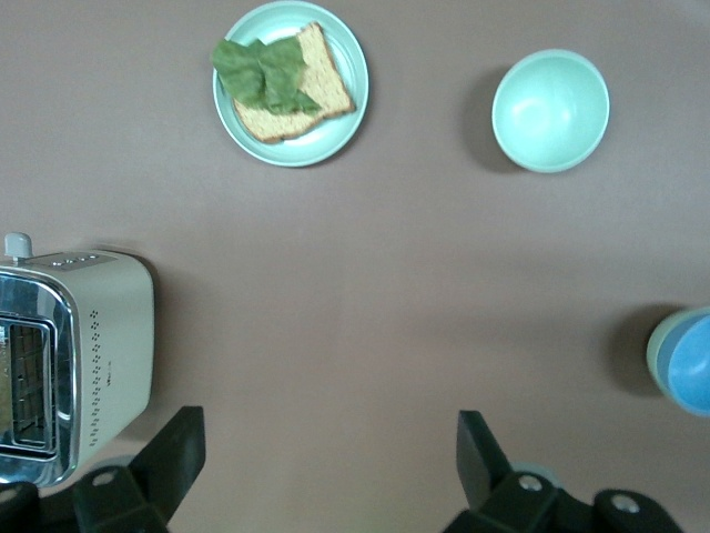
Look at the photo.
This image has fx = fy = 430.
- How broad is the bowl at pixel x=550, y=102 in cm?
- 13.5 cm
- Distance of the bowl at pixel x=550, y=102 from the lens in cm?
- 54.1 cm
